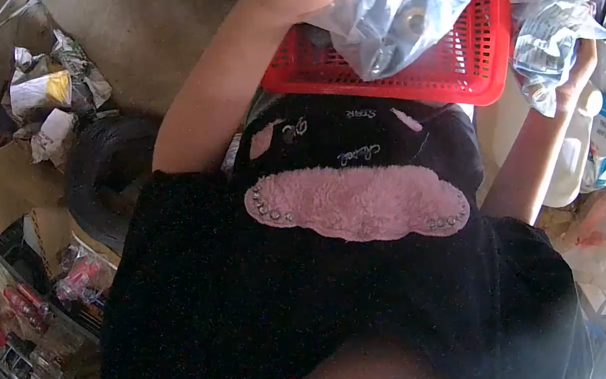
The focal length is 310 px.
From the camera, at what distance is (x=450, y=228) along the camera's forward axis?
0.680 feet

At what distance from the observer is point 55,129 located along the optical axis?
785mm

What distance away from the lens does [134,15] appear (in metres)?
0.87

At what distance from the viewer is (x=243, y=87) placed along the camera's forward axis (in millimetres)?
255

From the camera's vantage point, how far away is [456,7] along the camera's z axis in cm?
16.5

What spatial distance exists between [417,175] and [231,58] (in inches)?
7.02

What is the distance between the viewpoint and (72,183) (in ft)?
2.77

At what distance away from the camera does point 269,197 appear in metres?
0.22

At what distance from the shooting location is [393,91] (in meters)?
0.32

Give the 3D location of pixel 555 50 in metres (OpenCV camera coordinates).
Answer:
(0.247, -0.126, 0.200)

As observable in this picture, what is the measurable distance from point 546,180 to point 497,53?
172 millimetres

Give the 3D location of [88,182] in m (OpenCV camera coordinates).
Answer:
(-0.702, -0.003, 0.838)

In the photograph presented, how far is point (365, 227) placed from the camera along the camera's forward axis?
0.681 ft

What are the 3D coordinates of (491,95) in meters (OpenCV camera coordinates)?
(0.196, -0.093, 0.266)

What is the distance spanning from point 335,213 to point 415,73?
0.22 meters
